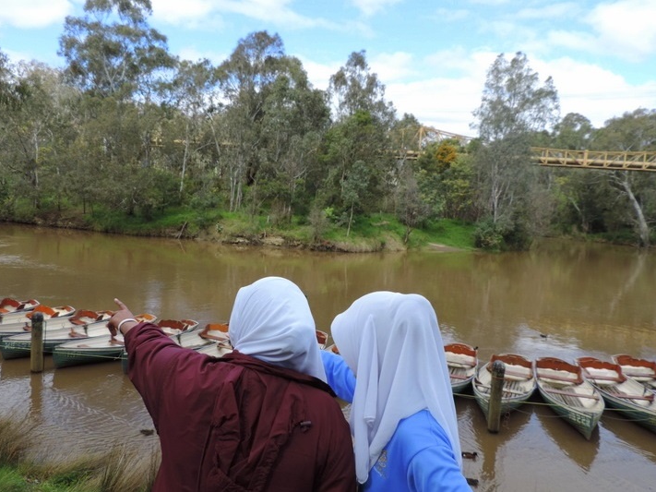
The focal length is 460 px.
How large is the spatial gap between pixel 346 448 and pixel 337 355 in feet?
2.46

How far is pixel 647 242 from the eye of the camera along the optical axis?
38.5 m

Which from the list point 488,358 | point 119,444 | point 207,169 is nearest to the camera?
point 119,444

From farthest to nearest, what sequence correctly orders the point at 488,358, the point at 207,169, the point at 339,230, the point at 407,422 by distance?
1. the point at 207,169
2. the point at 339,230
3. the point at 488,358
4. the point at 407,422

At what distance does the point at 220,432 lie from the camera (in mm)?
1173

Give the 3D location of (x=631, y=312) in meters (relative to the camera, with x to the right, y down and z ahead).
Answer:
(10.48, 2.30, 16.07)

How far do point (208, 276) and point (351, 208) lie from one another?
11.9 metres

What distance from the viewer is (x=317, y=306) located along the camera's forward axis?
1422 cm

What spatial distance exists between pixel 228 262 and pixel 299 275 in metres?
3.89

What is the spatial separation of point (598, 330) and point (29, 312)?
14.8 m

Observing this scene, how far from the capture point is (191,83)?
3065 cm

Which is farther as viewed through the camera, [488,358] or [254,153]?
[254,153]

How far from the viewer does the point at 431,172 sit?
33.4 meters

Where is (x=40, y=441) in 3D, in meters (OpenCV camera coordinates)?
(-3.53, 2.40, 5.54)

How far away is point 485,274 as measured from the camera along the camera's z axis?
22091 millimetres

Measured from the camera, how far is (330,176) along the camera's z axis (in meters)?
27.6

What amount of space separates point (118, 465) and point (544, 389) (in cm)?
659

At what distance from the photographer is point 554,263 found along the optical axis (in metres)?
27.3

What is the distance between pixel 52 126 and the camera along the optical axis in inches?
1164

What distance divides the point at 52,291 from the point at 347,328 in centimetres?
1468

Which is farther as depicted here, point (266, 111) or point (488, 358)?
point (266, 111)

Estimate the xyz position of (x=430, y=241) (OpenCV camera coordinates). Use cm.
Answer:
(679, -31, 3064)

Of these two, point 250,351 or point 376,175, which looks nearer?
point 250,351
